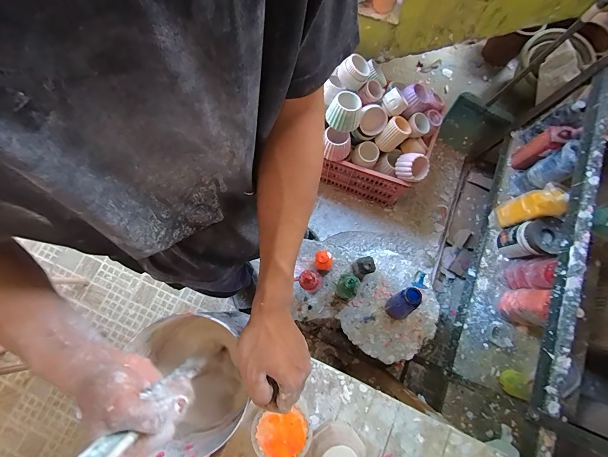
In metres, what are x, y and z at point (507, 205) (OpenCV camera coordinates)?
(0.685, -0.077, 0.974)

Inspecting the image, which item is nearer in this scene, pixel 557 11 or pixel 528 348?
pixel 557 11

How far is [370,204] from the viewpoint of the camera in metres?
1.397

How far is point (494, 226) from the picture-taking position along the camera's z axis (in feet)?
3.423

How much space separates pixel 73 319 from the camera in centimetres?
30.1

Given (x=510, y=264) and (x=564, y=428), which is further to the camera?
(x=510, y=264)

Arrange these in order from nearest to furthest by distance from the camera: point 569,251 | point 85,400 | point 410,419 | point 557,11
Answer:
point 85,400 < point 410,419 < point 569,251 < point 557,11

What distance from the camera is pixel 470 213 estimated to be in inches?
52.57

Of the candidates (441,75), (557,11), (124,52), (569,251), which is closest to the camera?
(124,52)

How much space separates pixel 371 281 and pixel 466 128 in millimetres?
1021

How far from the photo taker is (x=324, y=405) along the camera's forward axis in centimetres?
54.1

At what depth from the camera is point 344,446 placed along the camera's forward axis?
46.6 cm

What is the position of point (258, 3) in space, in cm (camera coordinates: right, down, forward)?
(-3.0, -14.7, 19.1)

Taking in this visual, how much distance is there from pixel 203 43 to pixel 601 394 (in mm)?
1682

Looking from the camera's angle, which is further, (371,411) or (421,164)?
(421,164)

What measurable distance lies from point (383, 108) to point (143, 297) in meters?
1.260

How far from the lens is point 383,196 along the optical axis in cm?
129.0

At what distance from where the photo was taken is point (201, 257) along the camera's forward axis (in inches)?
17.26

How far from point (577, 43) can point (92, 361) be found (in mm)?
2077

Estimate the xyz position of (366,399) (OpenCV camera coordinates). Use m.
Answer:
(0.119, 0.321, 0.542)

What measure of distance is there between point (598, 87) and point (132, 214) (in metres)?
1.162

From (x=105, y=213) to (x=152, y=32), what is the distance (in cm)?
14.8

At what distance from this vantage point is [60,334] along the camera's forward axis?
0.922 ft
